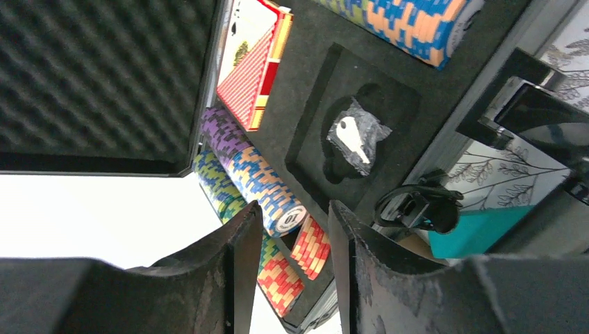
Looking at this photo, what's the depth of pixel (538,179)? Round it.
6 inches
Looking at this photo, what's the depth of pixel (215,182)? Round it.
11 inches
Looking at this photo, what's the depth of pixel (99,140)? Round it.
12 inches
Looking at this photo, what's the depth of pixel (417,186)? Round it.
6 inches
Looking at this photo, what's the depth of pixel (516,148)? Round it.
6 inches
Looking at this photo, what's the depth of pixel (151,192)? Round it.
17 inches
